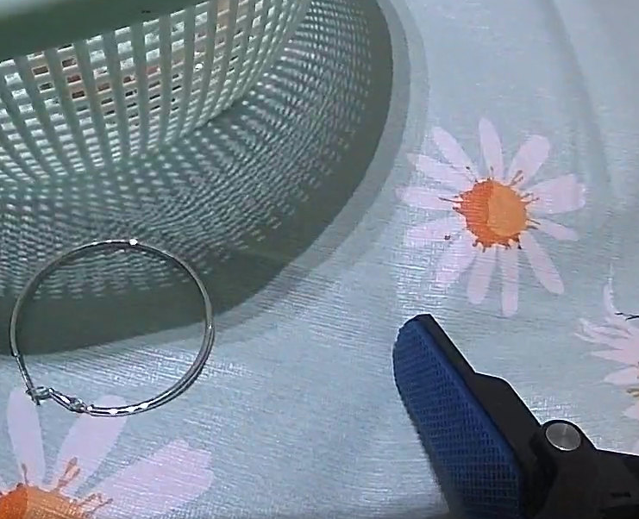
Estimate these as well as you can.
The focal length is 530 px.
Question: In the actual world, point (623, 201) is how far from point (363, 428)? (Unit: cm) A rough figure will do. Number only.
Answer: 10

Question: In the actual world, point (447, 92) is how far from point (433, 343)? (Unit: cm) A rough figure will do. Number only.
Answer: 8

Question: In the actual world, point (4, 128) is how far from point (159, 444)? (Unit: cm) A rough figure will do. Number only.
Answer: 7

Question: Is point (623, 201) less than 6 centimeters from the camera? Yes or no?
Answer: No.

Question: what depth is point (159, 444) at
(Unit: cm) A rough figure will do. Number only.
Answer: 9

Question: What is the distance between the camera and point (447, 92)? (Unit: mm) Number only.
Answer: 152

